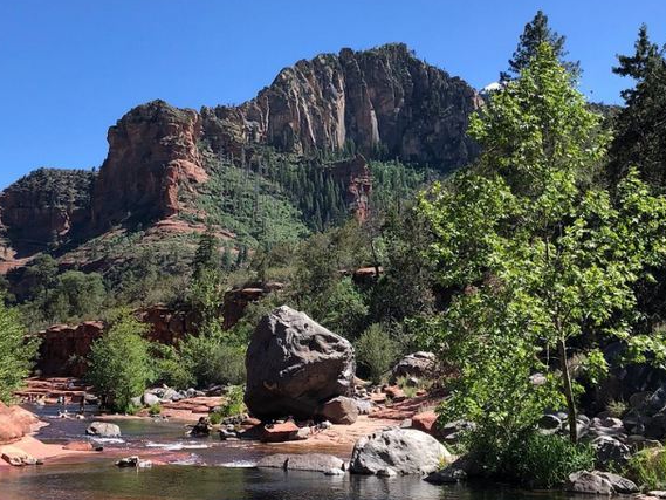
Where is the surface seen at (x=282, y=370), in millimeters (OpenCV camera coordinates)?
(-1835, 4390, 22962)

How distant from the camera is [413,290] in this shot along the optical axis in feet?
147

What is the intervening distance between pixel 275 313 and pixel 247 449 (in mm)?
7202

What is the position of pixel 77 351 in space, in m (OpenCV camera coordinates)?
(-27.70, 11.07, 67.80)

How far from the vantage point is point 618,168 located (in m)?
17.2

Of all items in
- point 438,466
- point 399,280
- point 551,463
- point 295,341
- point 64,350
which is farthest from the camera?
point 64,350

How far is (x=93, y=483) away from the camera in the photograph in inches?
475

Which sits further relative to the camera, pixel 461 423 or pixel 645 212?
pixel 461 423

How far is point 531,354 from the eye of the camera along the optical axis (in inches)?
456

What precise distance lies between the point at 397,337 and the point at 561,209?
29771 mm

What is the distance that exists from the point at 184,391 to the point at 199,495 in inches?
1323

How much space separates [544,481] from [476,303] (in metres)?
3.46

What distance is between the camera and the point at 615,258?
12.7 metres

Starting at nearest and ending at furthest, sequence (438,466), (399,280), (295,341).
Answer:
(438,466), (295,341), (399,280)

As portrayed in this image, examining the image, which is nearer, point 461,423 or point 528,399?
point 528,399

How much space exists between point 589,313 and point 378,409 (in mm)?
16397

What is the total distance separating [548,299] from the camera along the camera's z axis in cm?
1180

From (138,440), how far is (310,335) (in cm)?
711

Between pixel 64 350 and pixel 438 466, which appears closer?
pixel 438 466

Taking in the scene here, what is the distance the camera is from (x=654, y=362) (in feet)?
36.8

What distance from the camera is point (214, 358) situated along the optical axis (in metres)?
45.5

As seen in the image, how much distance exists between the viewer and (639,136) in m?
11.7

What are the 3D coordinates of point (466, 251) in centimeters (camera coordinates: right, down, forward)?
(270, 3, 1301)
